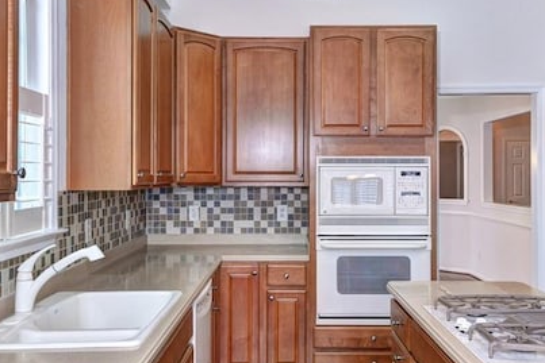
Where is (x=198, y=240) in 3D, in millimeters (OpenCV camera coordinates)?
(-560, 452, 3739)

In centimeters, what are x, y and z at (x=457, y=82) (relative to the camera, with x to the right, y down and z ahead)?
(136, -72, 358)

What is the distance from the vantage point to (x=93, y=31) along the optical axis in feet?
7.49

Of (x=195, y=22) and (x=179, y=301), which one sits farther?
(x=195, y=22)

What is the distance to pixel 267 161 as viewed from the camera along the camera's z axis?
11.2ft

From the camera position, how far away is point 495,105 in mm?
5992

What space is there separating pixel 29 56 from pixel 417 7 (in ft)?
8.73

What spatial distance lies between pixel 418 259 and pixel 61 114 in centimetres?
225

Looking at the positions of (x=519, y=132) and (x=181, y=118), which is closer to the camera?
(x=181, y=118)

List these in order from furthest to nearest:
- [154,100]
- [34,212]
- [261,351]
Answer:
[261,351]
[154,100]
[34,212]

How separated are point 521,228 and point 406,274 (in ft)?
9.13

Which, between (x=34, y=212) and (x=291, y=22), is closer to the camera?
(x=34, y=212)

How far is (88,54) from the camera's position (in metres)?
2.28

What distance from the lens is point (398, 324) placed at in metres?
2.18

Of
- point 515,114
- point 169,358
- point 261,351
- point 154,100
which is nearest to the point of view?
point 169,358

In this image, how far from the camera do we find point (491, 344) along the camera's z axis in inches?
51.9

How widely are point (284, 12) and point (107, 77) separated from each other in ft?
5.89

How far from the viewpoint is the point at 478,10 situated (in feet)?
11.7

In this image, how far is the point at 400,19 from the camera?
143 inches

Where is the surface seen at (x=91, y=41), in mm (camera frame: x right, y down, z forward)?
(-822, -638, 2283)

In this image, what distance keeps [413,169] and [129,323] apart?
1972mm

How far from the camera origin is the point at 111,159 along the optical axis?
2278mm

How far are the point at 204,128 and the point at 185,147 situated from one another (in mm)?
189
